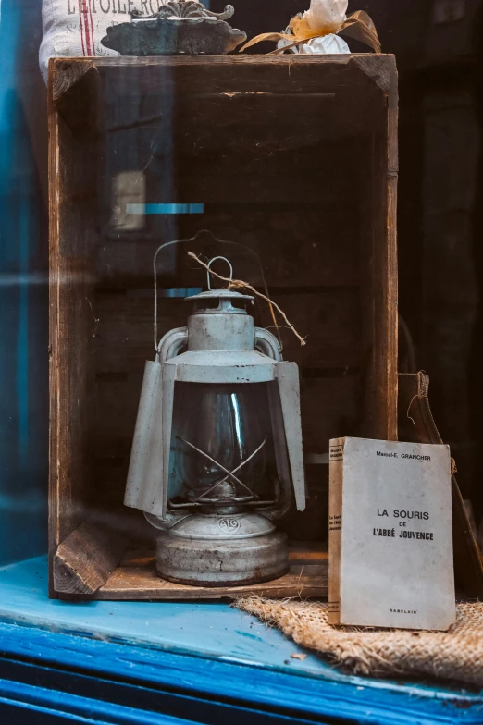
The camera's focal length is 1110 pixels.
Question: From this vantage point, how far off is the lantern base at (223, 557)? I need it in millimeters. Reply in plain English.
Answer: Looking through the camera, the lantern base at (223, 557) is about 1038 millimeters away.

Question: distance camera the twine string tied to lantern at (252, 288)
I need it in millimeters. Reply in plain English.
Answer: Measured from the camera, the twine string tied to lantern at (252, 288) is 1115 millimeters away.

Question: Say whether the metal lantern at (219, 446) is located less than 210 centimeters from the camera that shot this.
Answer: Yes

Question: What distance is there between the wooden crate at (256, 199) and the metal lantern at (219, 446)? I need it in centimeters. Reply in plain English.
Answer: The direct distance between the wooden crate at (256, 199) and the metal lantern at (219, 446) works out to 30.5 centimeters.

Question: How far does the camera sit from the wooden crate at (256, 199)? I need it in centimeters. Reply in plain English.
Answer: The wooden crate at (256, 199) has a depth from the camera of 124.7 centimeters.

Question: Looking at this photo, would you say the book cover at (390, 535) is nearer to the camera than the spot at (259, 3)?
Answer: Yes

